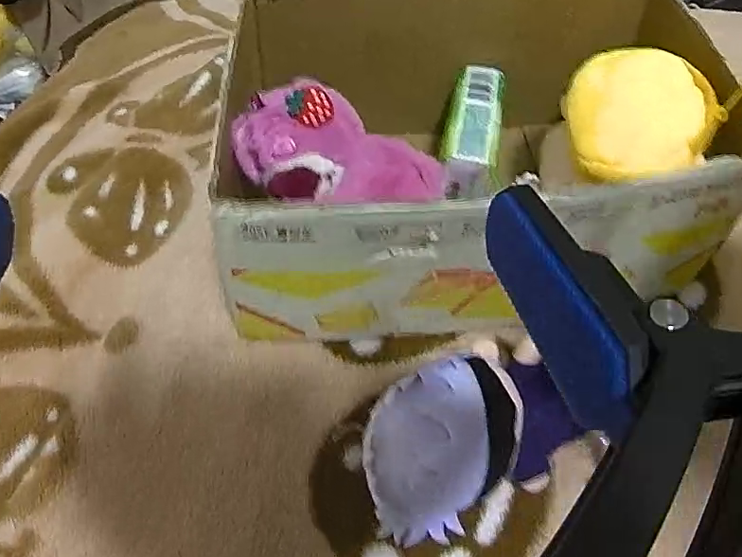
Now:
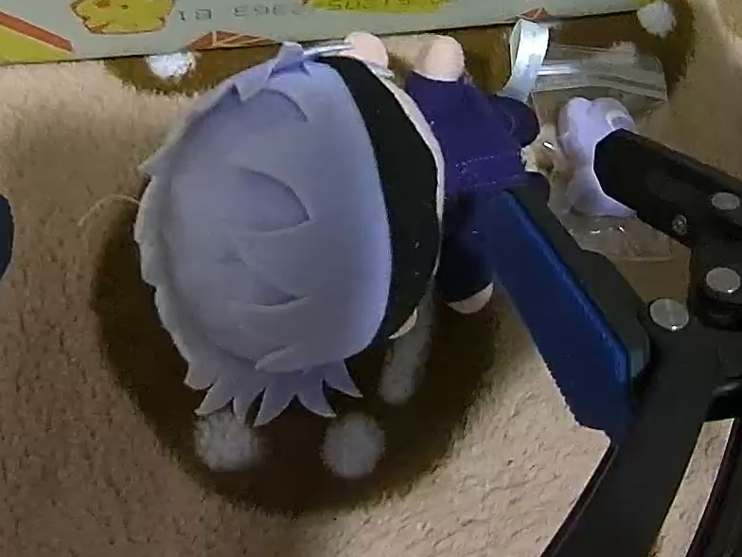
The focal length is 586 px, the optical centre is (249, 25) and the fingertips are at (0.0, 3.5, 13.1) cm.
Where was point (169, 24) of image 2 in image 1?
[371, 326]
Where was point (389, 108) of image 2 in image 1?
[496, 385]
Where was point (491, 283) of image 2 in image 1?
[547, 474]
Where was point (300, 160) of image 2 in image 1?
[449, 411]
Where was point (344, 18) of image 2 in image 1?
[474, 321]
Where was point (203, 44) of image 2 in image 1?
[387, 336]
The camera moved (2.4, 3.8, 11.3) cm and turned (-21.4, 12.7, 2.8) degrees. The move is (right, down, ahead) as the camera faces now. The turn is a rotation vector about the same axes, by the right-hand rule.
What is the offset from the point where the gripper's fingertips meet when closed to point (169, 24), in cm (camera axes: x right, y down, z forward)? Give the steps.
Match in image 1: (371, 326)
Lens distortion: too large to triangulate
Depth by eye ≈ 16.1 cm
Right of the camera = (x - centre x) · depth / focal length = (169 - 249) · 16.1 / 586 = -2.2 cm
Down from the camera = (y - centre y) · depth / focal length = (24 - 25) · 16.1 / 586 = 0.0 cm
Offset = (right, down, depth) - fingertips = (-2.2, 0.0, 16.1) - (0.0, 3.5, 13.1) = (-2.2, -3.5, 3.0) cm
Between the fingers? no
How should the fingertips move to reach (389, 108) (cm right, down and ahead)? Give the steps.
Match in image 1: (496, 385)
Lens distortion: too large to triangulate
Depth by eye ≈ 11.4 cm
Right of the camera = (x - centre x) · depth / focal length = (389 - 249) · 11.4 / 586 = 2.7 cm
Down from the camera = (y - centre y) · depth / focal length = (108 - 25) · 11.4 / 586 = 1.6 cm
Offset = (right, down, depth) - fingertips = (2.7, 1.6, 11.4) - (0.0, 3.5, 13.1) = (2.7, -1.9, -1.7) cm
Between the fingers? no
